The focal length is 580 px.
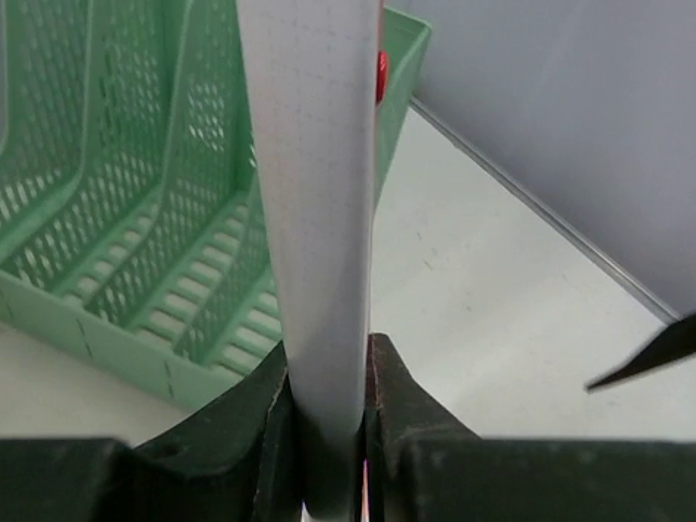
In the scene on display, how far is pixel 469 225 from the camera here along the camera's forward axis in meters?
0.717

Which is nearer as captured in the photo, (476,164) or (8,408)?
(8,408)

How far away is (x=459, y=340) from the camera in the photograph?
60.2 centimetres

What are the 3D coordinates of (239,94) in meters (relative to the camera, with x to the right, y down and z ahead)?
(-0.099, -0.152, 0.533)

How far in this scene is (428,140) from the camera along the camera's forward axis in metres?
0.812

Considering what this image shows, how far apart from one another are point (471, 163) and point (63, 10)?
0.514 meters

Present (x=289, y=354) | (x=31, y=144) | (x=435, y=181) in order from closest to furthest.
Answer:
(x=289, y=354)
(x=31, y=144)
(x=435, y=181)

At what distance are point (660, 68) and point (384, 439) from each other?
68.4 cm

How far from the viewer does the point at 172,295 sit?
0.552m

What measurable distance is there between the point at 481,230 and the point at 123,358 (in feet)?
1.444

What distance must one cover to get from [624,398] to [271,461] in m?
0.603

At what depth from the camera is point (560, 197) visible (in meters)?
0.787

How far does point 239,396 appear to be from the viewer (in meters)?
0.099

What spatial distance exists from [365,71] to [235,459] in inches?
1.85

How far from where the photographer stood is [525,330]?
2.049 ft

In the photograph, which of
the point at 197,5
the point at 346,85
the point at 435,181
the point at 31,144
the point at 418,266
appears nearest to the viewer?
the point at 346,85

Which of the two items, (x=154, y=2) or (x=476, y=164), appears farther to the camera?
(x=476, y=164)

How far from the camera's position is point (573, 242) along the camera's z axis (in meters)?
0.735

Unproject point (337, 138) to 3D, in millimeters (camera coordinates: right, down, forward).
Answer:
(-1, -14, 68)

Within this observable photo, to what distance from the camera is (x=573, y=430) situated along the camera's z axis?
555 mm

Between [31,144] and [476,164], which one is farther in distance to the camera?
[476,164]

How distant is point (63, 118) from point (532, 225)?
0.546 meters

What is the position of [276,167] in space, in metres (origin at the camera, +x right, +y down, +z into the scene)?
(-0.009, -0.012, 0.075)
